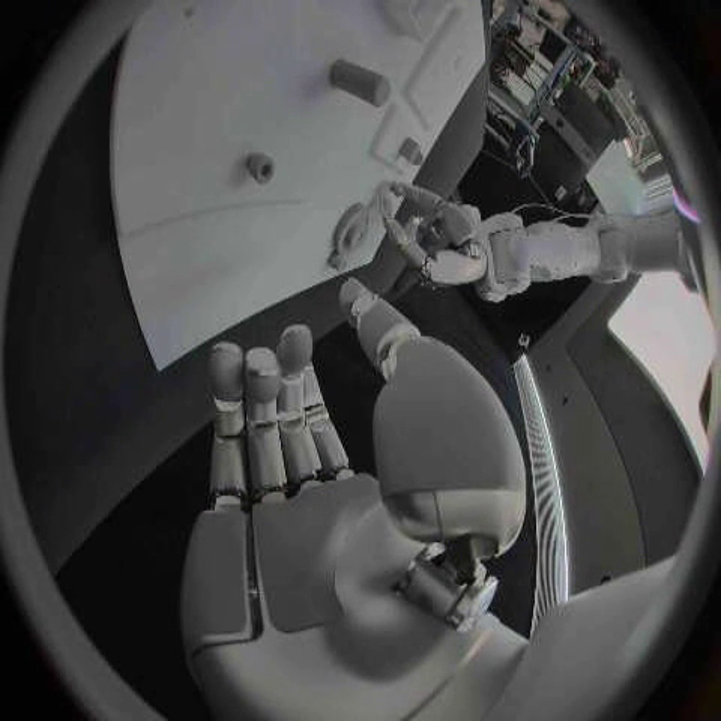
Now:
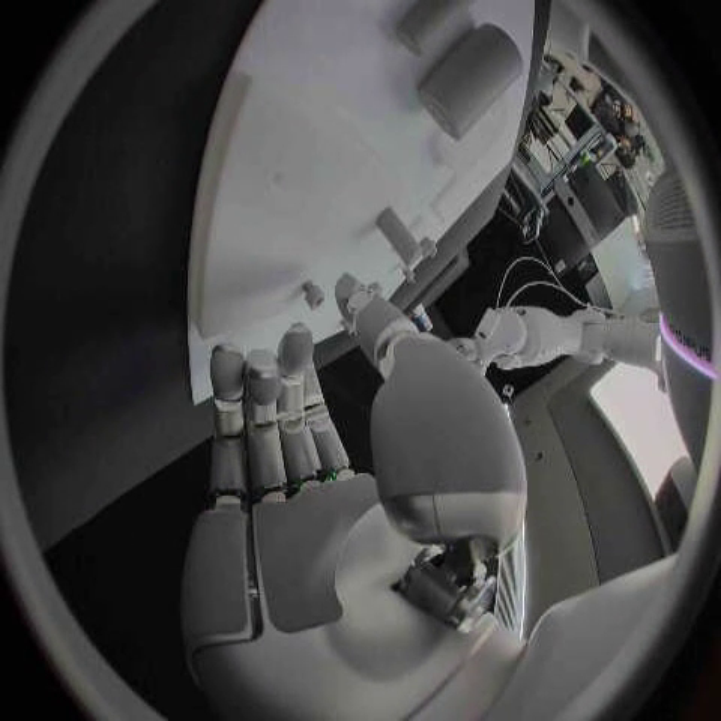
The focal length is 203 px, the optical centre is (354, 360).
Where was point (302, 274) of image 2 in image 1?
[244, 148]
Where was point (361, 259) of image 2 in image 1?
[327, 148]
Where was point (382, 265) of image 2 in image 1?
[361, 174]
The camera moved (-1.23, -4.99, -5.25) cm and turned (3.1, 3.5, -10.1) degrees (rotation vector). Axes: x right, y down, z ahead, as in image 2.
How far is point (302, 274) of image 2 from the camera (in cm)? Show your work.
Same point in image 1: (244, 148)
Lens distortion: too large to triangulate
Estimated depth ≈ 13.1 cm
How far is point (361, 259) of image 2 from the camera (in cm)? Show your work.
Same point in image 1: (327, 148)
Lens distortion: too large to triangulate
Estimated depth ≈ 18.1 cm
